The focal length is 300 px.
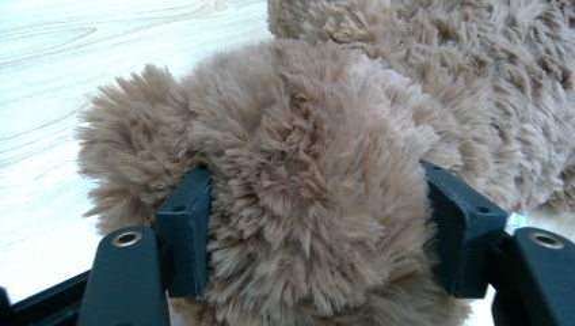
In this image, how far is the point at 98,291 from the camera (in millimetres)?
51

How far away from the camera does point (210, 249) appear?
77mm

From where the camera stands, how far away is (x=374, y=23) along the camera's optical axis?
0.410ft

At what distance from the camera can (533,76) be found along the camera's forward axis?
0.128 meters

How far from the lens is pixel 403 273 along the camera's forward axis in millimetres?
75

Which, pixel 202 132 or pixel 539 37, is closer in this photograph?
pixel 202 132

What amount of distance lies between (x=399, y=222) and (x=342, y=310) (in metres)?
0.027

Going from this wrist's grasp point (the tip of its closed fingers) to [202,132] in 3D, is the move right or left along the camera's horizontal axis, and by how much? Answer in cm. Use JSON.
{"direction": "left", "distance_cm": 3.3}

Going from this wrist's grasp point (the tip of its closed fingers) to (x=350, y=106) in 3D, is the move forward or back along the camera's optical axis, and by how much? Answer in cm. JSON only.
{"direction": "back", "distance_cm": 3.3}

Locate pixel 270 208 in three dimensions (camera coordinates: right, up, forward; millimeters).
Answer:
(-4, -11, 75)

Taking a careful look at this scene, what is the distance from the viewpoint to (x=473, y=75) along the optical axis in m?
0.117

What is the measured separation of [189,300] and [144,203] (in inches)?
1.27

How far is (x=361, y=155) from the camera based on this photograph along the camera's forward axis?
0.253 feet

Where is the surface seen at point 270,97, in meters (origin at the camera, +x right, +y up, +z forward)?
(-0.005, 0.018, 0.081)

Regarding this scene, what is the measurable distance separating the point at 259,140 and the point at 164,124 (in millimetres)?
32

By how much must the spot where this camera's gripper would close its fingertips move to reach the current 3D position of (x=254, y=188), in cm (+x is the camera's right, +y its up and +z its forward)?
(-1.8, 0.1, -3.7)

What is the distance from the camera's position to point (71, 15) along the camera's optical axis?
0.223 m

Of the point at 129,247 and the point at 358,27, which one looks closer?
the point at 129,247

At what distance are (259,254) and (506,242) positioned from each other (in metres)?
0.059

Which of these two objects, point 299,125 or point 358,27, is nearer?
point 299,125

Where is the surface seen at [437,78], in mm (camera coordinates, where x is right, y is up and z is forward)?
(57, 33, 112)

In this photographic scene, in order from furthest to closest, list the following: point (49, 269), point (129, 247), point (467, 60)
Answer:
point (49, 269), point (467, 60), point (129, 247)

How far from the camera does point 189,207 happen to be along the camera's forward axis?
0.069 meters

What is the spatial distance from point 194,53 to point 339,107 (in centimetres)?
19.1

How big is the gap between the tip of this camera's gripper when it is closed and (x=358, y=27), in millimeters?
70

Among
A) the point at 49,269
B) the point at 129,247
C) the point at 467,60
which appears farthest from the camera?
the point at 49,269
